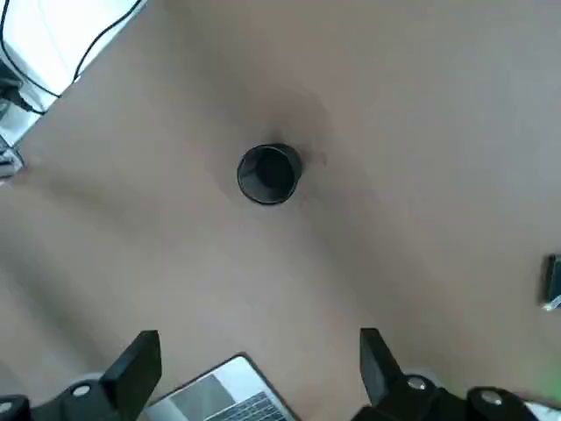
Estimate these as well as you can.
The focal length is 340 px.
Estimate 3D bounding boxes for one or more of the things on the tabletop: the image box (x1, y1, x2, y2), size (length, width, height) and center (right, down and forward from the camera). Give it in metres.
black cup: [238, 144, 302, 205], [0.093, 0.090, 0.085], [-0.014, -0.065, 0.543] m

